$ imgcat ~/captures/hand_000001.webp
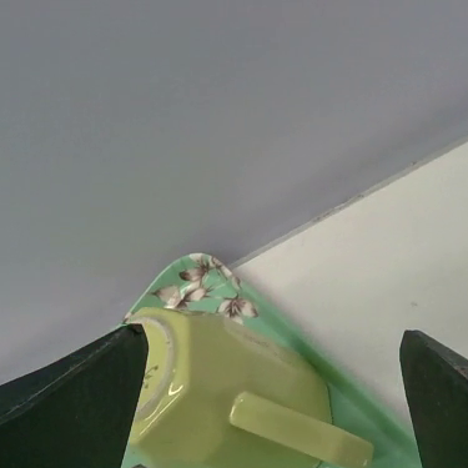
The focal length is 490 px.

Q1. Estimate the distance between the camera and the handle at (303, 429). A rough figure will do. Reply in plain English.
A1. 209 mm from the camera.

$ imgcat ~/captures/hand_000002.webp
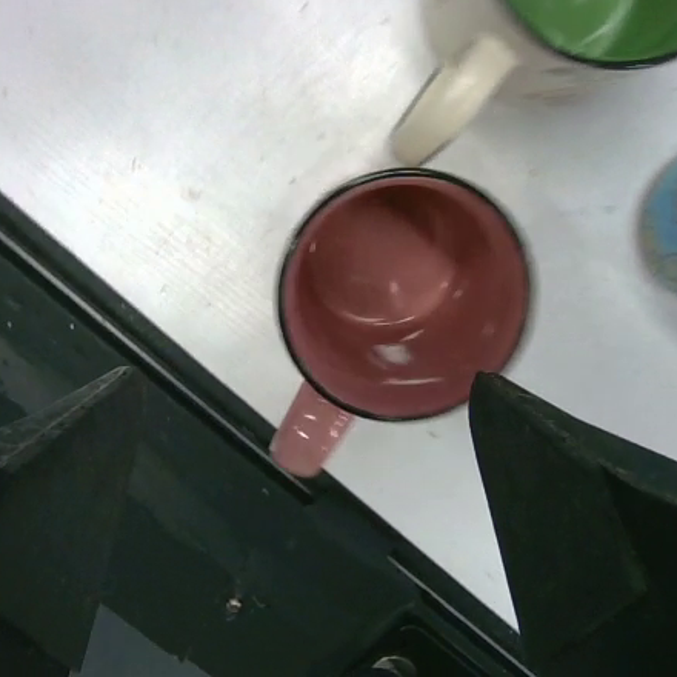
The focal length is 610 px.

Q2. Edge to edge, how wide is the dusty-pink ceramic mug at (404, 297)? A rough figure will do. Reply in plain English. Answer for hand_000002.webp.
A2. Just about 83 mm.

